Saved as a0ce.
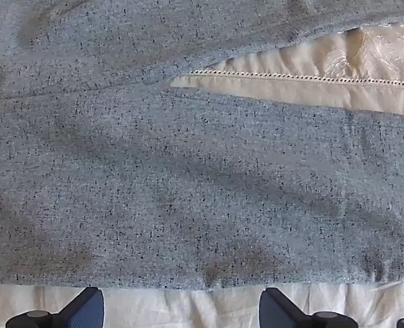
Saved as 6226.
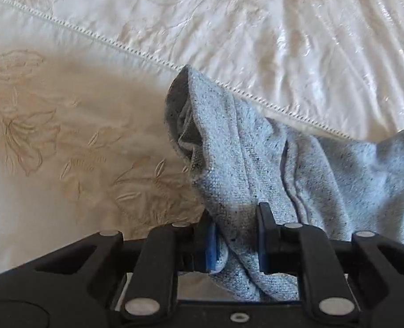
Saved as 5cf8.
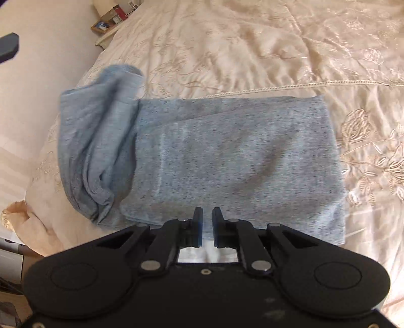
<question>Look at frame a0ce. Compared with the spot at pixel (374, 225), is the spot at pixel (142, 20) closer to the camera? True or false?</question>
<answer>False.</answer>
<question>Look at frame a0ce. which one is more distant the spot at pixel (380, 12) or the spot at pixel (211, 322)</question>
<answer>The spot at pixel (380, 12).</answer>
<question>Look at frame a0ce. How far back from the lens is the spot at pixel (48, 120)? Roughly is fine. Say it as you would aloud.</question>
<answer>Thirty-four centimetres.</answer>
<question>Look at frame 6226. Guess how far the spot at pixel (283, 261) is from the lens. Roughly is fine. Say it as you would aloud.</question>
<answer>Ten centimetres.</answer>
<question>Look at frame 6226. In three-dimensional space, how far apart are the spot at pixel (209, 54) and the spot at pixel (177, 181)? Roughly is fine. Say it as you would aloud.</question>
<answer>Fifteen centimetres.</answer>
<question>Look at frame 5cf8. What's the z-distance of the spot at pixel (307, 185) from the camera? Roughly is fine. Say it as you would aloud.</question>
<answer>Seventeen centimetres.</answer>
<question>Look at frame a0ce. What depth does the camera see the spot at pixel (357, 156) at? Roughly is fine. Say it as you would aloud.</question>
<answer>Thirty-four centimetres.</answer>
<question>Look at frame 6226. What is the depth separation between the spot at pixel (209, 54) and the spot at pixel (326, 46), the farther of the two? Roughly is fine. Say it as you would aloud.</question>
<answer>Five centimetres.</answer>
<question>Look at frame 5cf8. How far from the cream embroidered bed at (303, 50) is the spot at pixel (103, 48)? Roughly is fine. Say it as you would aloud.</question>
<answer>One hundred ninety-nine centimetres.</answer>
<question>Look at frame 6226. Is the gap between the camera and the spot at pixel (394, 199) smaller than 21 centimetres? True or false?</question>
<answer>False.</answer>
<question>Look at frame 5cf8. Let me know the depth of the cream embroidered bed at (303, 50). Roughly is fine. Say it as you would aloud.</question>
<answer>Twenty-five centimetres.</answer>
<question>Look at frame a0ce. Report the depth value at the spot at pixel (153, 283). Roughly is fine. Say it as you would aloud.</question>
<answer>Thirty centimetres.</answer>
